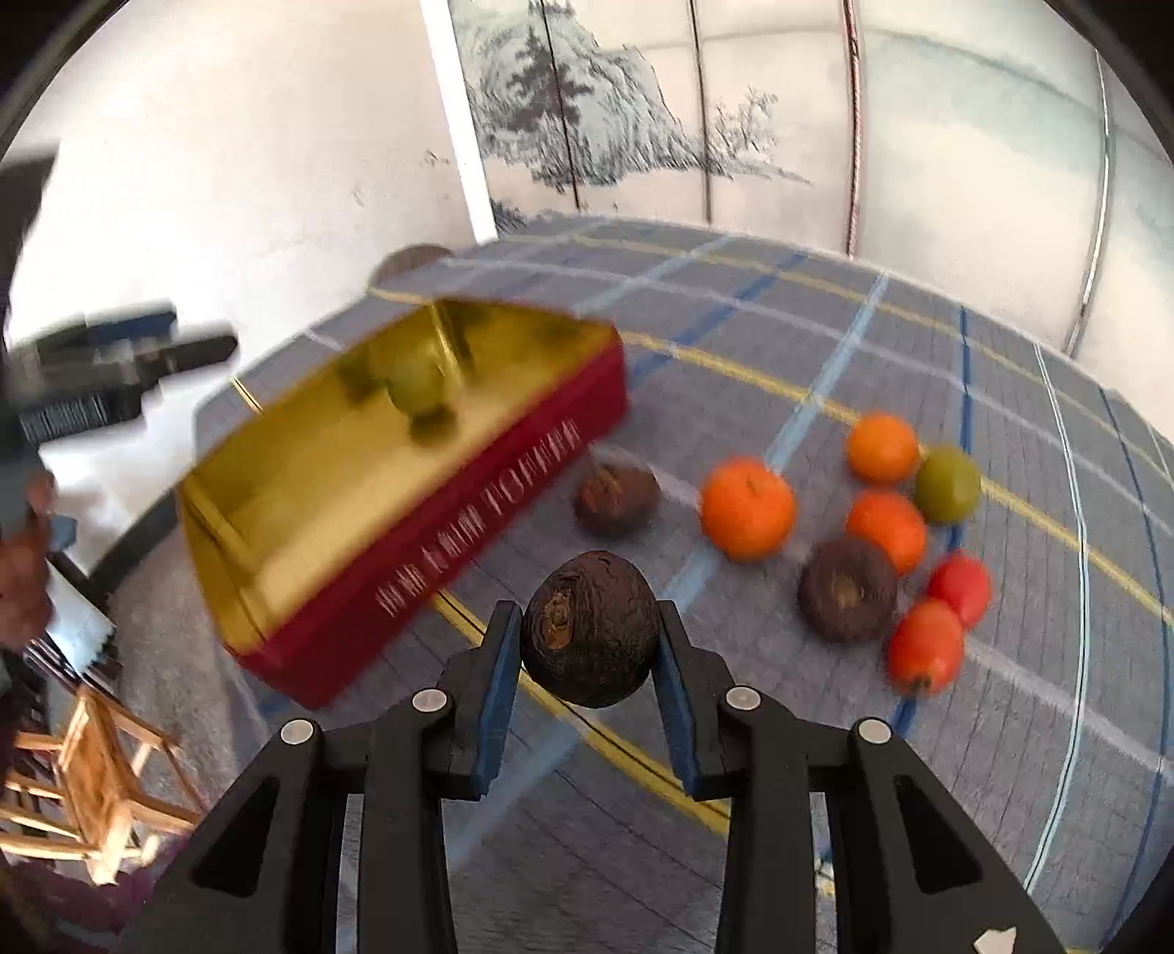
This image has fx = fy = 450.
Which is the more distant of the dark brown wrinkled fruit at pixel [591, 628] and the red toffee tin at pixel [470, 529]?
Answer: red toffee tin
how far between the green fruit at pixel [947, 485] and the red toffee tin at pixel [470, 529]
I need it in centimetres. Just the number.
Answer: 21.7
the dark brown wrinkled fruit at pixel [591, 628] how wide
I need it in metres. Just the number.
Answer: 0.033
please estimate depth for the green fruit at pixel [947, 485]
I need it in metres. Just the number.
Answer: 0.158
